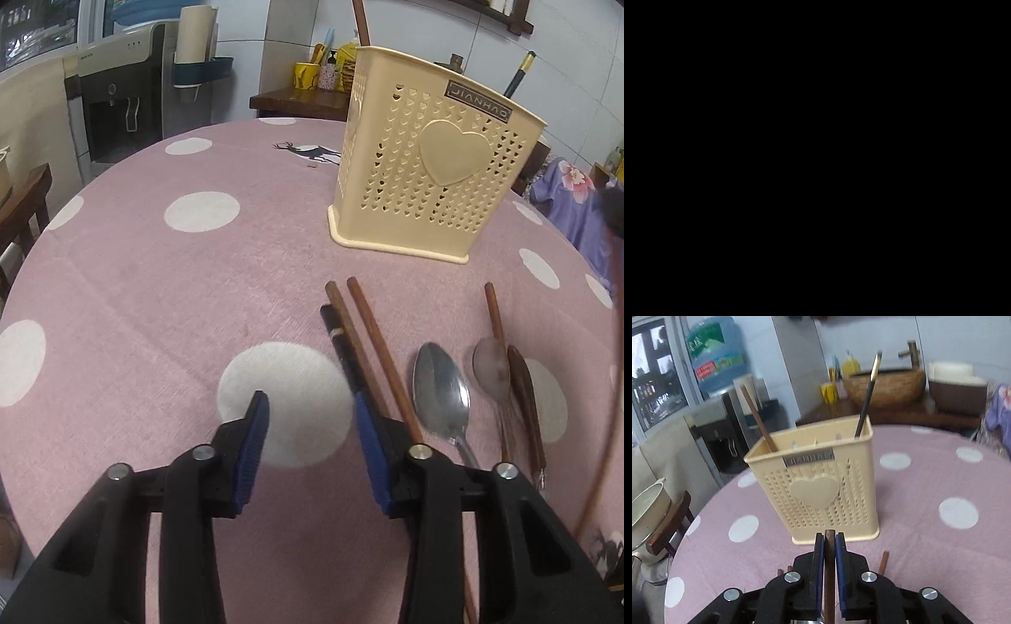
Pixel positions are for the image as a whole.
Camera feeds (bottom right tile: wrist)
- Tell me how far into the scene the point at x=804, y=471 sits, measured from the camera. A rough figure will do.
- approximately 21 cm
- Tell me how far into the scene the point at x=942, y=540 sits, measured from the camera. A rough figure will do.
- approximately 22 cm
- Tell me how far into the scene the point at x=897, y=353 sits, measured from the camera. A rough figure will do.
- approximately 91 cm
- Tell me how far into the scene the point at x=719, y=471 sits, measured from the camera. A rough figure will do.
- approximately 104 cm
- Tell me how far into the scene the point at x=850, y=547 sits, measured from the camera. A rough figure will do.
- approximately 26 cm
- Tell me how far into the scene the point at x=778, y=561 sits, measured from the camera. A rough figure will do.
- approximately 27 cm
